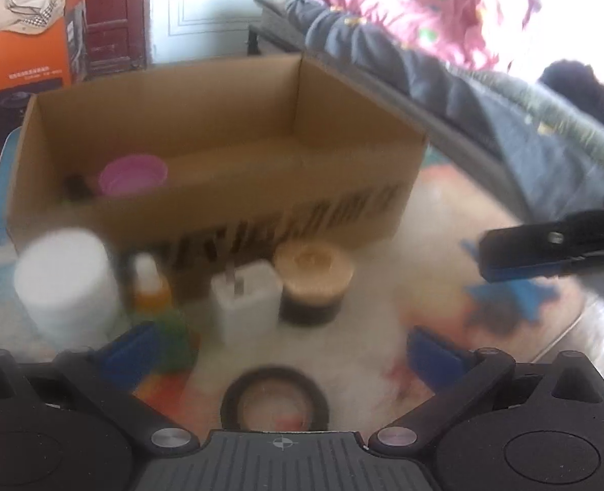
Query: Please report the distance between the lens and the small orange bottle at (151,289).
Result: Around 18.2 centimetres.
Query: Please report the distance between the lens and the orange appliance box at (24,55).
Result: Around 86.8 centimetres.
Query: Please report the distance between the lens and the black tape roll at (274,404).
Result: Around 21.9 centimetres.
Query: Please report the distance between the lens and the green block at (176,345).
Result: Around 21.0 centimetres.
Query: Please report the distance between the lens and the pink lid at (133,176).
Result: Around 35.1 centimetres.
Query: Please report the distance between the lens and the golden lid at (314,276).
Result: Around 25.1 centimetres.
